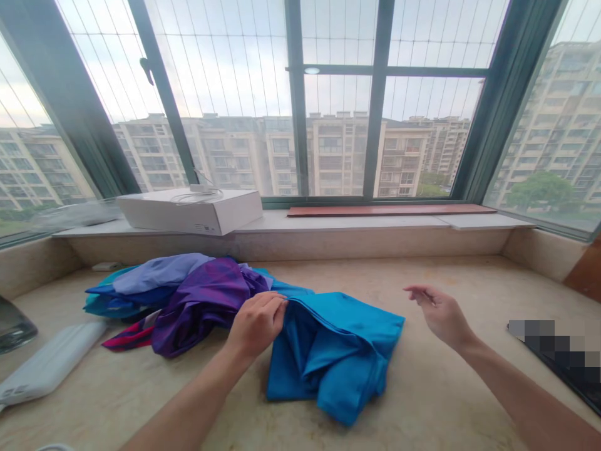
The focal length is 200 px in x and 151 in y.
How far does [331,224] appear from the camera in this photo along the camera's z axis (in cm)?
67.2

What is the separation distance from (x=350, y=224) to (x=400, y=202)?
350 millimetres

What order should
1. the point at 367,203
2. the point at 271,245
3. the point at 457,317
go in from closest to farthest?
the point at 457,317 → the point at 271,245 → the point at 367,203

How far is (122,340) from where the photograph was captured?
443mm

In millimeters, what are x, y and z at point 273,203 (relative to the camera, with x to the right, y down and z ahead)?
(-109, -124, 861)

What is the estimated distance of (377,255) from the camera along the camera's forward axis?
70.4 centimetres

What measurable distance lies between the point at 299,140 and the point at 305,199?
0.307 metres

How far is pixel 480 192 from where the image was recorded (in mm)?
783

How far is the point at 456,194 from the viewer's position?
880mm

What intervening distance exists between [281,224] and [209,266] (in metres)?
0.271

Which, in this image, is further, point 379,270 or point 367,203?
point 367,203

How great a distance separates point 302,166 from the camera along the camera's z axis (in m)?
0.805

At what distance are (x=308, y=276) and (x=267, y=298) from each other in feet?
0.835

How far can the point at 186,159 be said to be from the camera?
0.804 metres

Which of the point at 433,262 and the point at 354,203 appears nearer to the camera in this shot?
the point at 433,262

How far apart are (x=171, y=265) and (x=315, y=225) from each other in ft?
1.345

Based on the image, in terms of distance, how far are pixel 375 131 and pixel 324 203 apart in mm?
418

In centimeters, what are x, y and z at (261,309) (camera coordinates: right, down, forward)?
(-6.3, 18.9, 35.4)

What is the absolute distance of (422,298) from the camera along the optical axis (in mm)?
343

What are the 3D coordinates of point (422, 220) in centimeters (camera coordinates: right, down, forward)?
(43.2, -2.2, 65.3)

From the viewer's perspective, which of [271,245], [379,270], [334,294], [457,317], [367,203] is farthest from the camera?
[367,203]

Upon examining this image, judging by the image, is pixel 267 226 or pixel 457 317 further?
pixel 267 226

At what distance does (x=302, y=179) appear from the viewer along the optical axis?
83.7cm
